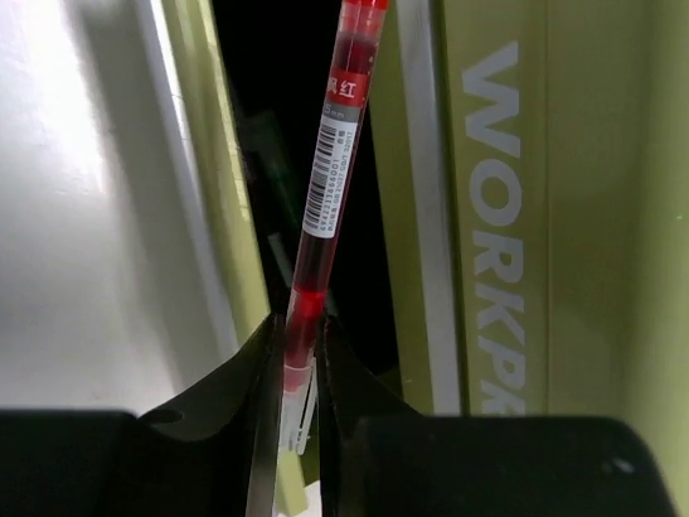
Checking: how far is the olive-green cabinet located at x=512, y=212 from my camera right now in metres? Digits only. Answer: 0.127
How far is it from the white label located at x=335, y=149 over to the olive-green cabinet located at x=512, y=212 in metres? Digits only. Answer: 0.048
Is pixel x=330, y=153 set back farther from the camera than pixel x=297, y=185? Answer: no
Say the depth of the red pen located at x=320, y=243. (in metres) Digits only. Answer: 0.130
